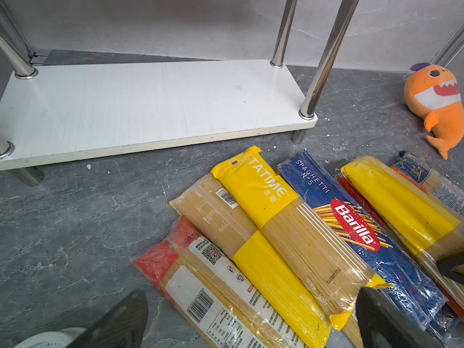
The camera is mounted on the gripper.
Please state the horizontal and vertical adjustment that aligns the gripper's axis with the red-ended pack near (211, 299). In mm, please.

Go 46 mm to the left and 143 mm down.

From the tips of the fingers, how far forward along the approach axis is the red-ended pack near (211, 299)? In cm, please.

Around 11.0 cm to go.

